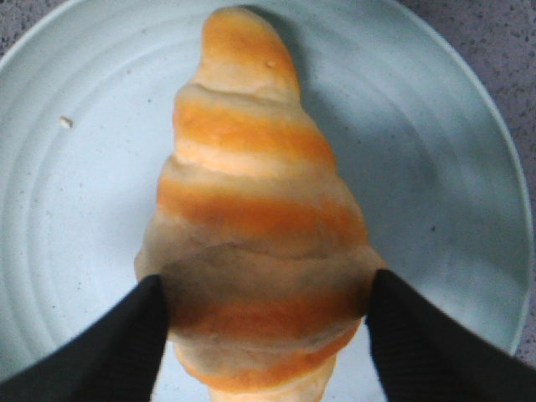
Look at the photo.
**Question:** To set a cup down right next to the plate at (415,130), which side of the image should it go on, left or right?
**Answer:** Right.

**Question:** With x increasing rightward, is the step dx from the image centre to the plate at (415,130) positive?
**Answer:** Yes.

